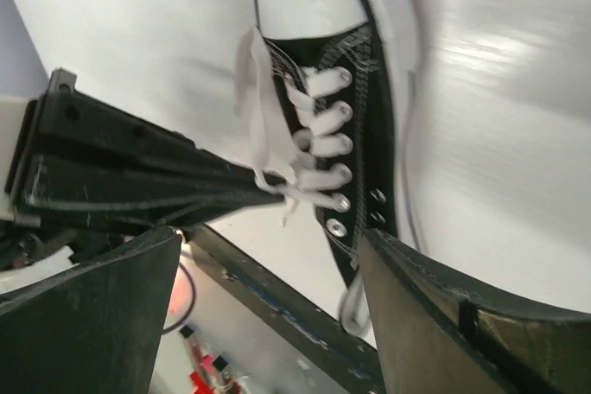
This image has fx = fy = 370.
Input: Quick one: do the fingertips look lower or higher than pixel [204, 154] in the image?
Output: lower
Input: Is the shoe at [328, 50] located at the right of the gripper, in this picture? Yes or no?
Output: yes
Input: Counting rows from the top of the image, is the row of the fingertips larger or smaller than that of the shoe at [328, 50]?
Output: larger
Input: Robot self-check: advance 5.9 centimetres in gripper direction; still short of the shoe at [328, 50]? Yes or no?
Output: yes
